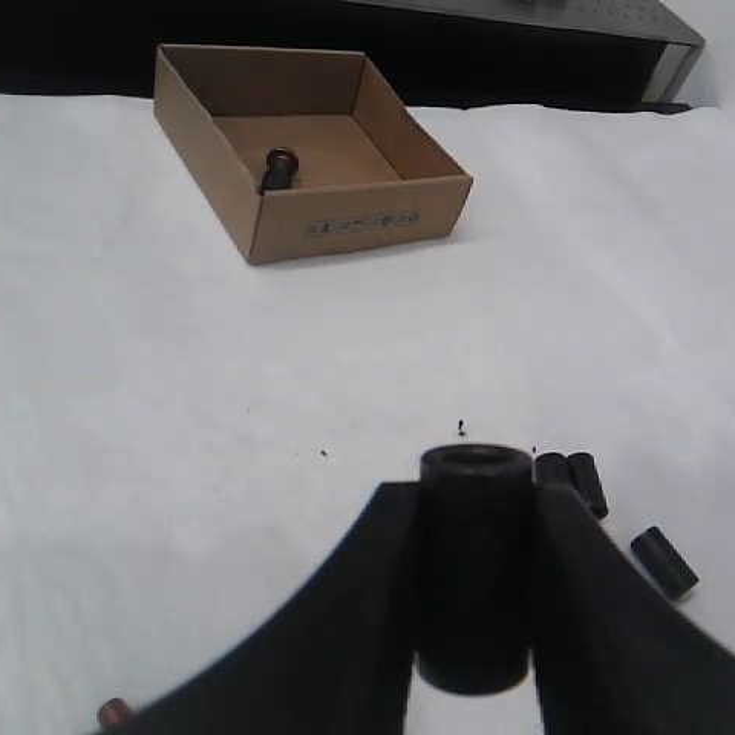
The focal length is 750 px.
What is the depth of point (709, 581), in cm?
39.1
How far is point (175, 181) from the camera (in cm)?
45.5
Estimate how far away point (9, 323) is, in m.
0.35
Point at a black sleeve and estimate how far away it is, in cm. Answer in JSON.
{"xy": [475, 581], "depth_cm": 10.6}
